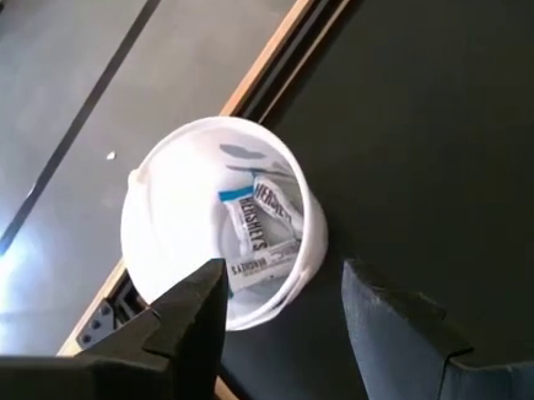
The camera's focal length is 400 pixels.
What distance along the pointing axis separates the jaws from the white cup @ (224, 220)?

Only counting the approach direction, the white cup @ (224, 220) is forward of the fingertip plane by 10.0 in.

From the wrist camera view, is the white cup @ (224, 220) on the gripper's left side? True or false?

true

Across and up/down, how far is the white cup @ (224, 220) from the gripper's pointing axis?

To line the gripper up with the white cup @ (224, 220) in its own frame, it should move 1.5 in to the left and 3.2 in down.

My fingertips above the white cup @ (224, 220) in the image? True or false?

False.

